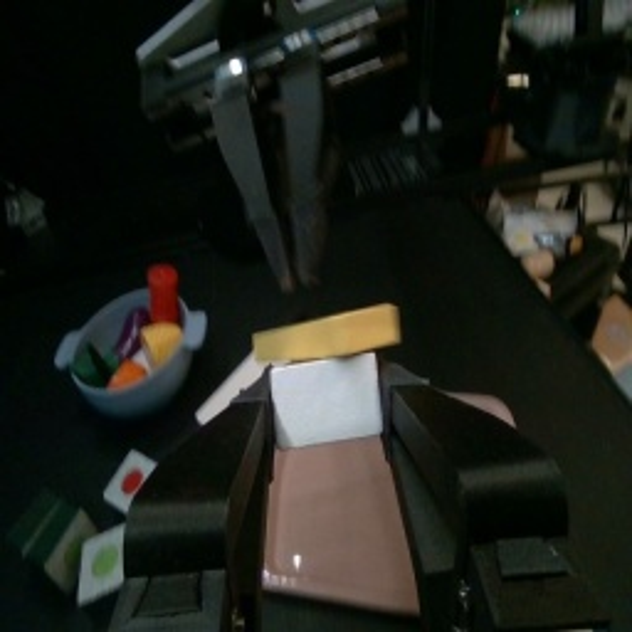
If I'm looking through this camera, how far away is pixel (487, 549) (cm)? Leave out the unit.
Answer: 7.2
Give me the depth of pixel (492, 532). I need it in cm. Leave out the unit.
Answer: 7.1
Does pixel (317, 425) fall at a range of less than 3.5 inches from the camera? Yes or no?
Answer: no
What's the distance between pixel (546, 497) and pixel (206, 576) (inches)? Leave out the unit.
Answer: 2.5
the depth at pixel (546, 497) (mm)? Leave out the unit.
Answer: 72
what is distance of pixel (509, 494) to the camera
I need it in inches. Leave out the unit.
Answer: 2.8
